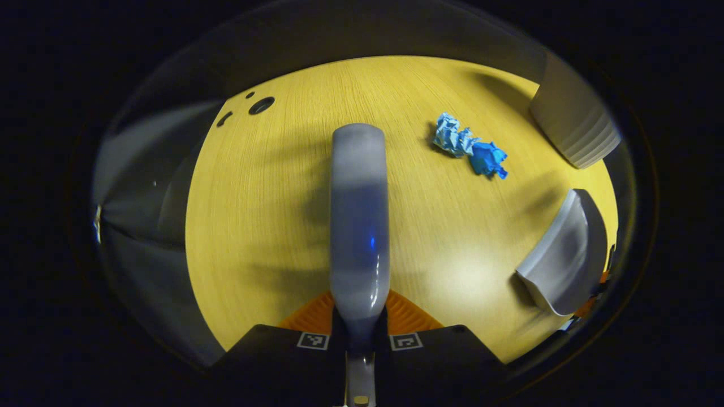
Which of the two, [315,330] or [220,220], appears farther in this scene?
[220,220]

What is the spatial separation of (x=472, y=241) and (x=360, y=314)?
0.445ft

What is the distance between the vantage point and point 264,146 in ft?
0.665

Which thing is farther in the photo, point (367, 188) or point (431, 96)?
point (431, 96)

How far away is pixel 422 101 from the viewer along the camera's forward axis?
0.671ft

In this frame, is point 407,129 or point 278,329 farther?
point 407,129

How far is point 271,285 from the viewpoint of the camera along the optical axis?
16.0 cm

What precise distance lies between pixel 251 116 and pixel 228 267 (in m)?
0.262

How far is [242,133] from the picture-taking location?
215 mm

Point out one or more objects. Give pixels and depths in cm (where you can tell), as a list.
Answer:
- yellow desktop (271, 226): 17.5 cm
- small grey broom (359, 215): 11.2 cm
- bin (574, 127)
- dustpan (565, 254)

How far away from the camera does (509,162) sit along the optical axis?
17.5 centimetres

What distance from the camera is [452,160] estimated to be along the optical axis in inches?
7.07

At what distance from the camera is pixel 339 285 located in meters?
0.103

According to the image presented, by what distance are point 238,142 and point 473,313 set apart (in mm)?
400

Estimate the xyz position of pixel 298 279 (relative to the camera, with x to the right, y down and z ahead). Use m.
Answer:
(-0.063, 0.082, 0.160)

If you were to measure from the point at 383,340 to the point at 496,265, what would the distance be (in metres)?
0.158

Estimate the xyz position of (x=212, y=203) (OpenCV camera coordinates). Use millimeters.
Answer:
(-206, -6, 190)

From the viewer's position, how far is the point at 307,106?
0.707 feet
